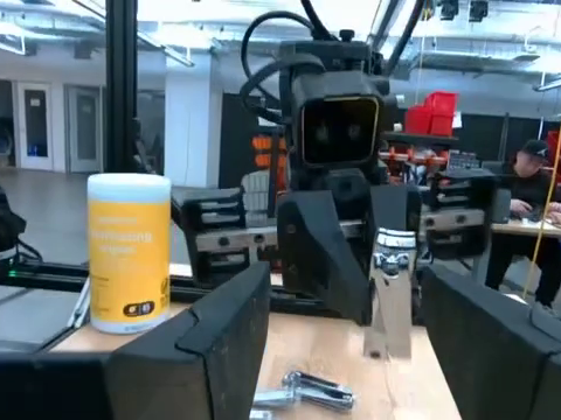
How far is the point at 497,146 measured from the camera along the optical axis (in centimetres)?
459.2

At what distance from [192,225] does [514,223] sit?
7.438 feet

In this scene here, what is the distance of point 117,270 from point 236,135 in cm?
428.5

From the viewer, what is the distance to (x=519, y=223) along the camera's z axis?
2.02 meters

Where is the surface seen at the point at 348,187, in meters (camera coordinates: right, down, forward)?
(0.041, -0.014, 0.224)

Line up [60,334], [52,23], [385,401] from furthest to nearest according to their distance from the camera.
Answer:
[52,23], [60,334], [385,401]

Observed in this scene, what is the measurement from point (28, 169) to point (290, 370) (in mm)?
6236

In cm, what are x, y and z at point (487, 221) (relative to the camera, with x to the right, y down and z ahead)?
(12.9, 0.7, 22.5)

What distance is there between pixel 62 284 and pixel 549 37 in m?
5.20

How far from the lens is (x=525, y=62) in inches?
174.37

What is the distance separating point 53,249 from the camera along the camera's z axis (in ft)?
10.30

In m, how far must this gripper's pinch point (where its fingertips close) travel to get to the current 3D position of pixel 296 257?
0.10

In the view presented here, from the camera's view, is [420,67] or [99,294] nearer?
[99,294]

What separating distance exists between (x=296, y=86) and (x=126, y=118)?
455 millimetres

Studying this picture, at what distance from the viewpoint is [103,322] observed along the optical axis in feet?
1.74

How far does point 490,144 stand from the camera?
181.26 inches

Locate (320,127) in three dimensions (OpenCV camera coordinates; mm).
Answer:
(24, -48, 218)

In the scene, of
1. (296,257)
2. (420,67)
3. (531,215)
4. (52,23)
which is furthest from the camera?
(52,23)

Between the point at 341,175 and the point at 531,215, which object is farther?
the point at 531,215

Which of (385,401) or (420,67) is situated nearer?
(385,401)

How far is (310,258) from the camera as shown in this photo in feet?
0.67

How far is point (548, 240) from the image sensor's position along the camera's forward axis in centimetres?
234.8

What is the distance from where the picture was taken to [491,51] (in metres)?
4.24

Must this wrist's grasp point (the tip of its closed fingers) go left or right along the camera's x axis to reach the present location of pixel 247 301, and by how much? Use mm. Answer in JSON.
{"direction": "left", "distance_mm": 25}

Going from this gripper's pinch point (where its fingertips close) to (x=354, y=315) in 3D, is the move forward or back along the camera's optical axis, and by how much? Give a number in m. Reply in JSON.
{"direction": "forward", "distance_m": 0.054}

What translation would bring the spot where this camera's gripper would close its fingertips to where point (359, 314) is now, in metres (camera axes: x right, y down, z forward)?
(0.015, 0.026, 0.051)

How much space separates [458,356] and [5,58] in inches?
261.84
